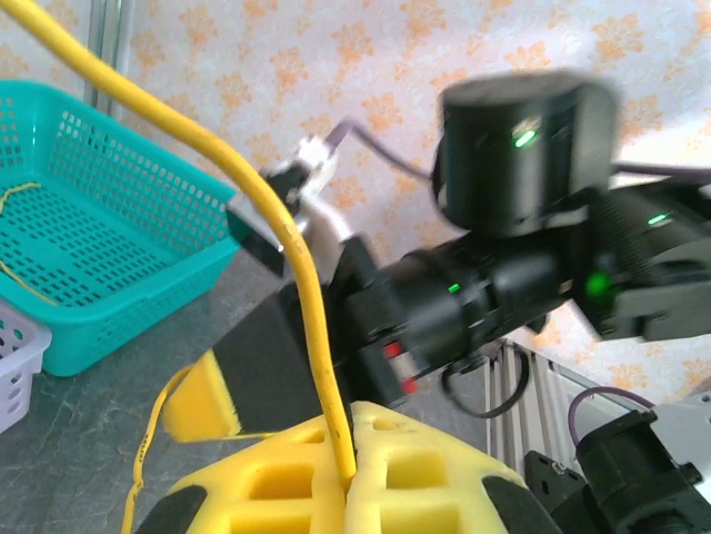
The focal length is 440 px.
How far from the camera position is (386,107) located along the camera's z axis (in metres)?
0.583

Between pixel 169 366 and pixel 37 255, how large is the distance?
0.610 feet

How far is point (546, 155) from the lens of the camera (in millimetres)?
174

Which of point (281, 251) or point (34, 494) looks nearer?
point (281, 251)

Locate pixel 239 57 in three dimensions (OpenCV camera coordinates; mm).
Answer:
(-155, -295, 608)

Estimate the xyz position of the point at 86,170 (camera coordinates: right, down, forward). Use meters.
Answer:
(-0.320, -0.118, 0.526)

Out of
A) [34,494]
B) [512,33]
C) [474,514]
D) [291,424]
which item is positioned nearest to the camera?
[474,514]

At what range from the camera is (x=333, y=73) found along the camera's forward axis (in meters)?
0.583

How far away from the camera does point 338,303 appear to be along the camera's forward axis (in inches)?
7.08

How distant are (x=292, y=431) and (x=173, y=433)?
0.393 ft

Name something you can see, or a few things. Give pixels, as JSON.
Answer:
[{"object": "cables", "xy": [270, 214]}]

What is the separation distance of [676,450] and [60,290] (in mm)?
524

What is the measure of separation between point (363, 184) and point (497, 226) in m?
0.457

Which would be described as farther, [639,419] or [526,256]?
[639,419]

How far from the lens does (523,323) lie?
213mm

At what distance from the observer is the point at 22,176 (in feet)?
1.721

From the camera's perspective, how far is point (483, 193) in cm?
18.6

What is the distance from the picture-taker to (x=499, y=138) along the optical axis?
17.2cm
